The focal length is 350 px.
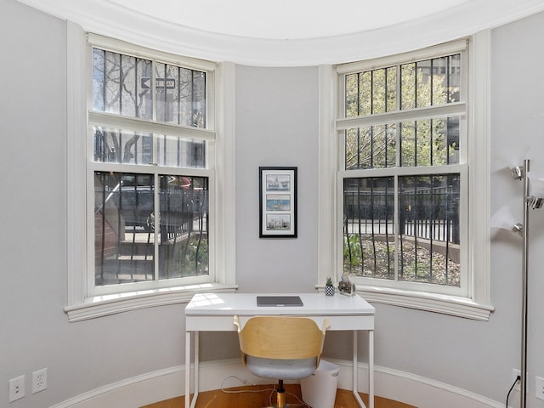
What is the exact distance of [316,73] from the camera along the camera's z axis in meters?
2.79

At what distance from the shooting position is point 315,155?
280 centimetres

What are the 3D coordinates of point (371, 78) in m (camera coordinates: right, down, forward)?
(0.77, -0.98, 2.77)

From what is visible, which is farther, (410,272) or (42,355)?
(410,272)

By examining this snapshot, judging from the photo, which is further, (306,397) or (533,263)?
(306,397)

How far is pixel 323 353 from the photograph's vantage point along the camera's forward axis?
279 cm

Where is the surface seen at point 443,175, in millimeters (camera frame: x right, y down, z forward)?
(1212, -202, 2502)

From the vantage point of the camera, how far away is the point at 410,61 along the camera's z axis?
2.62 meters

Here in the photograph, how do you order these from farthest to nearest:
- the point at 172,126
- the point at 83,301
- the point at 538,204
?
the point at 172,126 → the point at 83,301 → the point at 538,204

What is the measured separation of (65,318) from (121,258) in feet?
1.68

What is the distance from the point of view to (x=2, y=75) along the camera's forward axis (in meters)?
1.87

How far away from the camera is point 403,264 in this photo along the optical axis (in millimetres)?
2672

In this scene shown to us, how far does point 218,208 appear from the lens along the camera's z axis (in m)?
2.79

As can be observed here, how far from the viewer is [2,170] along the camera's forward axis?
1.87m

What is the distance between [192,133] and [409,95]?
166 centimetres

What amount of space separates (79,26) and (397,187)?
2.40 metres

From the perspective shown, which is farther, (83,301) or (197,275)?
(197,275)

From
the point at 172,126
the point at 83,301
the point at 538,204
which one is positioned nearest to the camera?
the point at 538,204

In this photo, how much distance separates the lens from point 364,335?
2.67 m

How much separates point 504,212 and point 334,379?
1.51 meters

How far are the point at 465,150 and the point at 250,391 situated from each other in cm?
234

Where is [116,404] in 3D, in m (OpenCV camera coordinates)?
(-1.04, 1.34, 2.36)

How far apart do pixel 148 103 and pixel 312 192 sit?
141cm
